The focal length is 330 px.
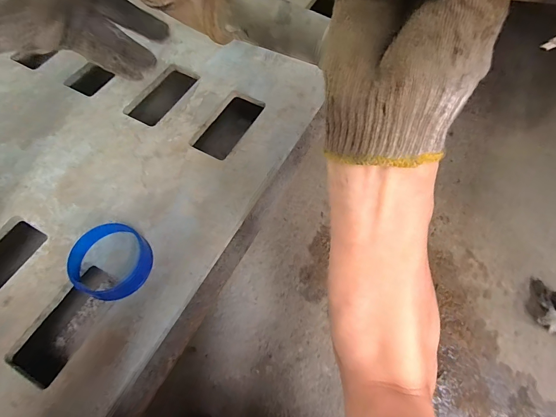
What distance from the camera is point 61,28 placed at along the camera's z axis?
30.0cm

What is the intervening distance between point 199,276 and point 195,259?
2.0 centimetres

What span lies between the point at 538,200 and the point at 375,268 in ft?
2.523

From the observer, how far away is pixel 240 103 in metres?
0.551

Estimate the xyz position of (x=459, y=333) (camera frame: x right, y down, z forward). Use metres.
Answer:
(0.370, 0.255, 0.674)

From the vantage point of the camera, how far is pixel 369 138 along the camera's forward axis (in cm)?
19.5

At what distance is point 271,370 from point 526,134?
85.3 centimetres

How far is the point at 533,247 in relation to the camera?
0.755 metres

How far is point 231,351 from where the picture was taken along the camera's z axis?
68.4 cm

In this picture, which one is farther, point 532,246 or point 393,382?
point 532,246

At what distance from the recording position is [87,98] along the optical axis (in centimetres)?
45.2

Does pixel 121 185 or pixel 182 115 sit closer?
pixel 121 185

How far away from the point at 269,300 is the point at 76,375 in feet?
1.502

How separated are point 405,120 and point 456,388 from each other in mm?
667

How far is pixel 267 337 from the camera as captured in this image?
0.695 meters

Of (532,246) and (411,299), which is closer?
(411,299)

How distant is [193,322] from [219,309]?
296 mm

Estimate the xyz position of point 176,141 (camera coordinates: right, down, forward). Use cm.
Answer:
(-12.9, -8.5, 42.1)

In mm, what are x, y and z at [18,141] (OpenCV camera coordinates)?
(-333, -86, 426)

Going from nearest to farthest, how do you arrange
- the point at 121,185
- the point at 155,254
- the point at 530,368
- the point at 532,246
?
the point at 155,254, the point at 121,185, the point at 530,368, the point at 532,246

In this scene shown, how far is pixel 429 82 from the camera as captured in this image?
165 mm

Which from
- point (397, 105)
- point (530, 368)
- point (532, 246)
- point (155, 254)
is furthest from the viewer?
point (532, 246)

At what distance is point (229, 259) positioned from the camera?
1.519 ft
